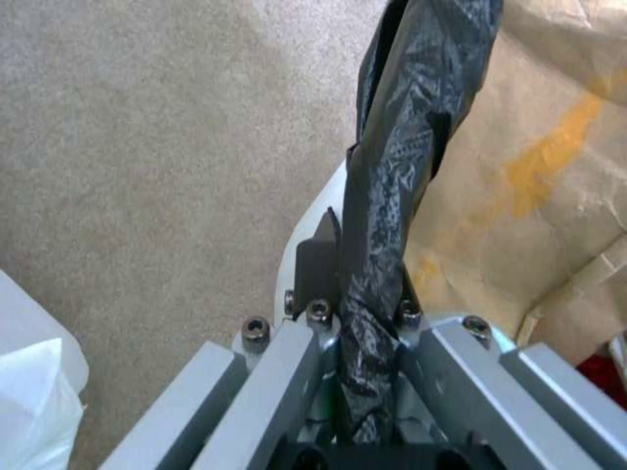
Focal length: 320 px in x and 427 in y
Distance, the surface at [455, 104] to the surface at [172, 231]?
A. 0.109 m B. 0.202 m C. 0.059 m D. 0.376 m
-> D
Determine whether the surface at [455, 104] is positioned farther from the camera than the surface at [16, 132].
A. No B. Yes
-> A
From where this photo was taken, how far away is the surface at [292, 222]?
A. 0.794 m B. 0.464 m
-> B
Going by depth from the camera, is the surface at [91, 31] the nearer one relative to the surface at [102, 329]?
A. Yes B. No
-> B
What's the depth of the surface at [239, 419] in this frame?
A. 0.039 m B. 0.014 m C. 0.023 m D. 0.064 m
-> D
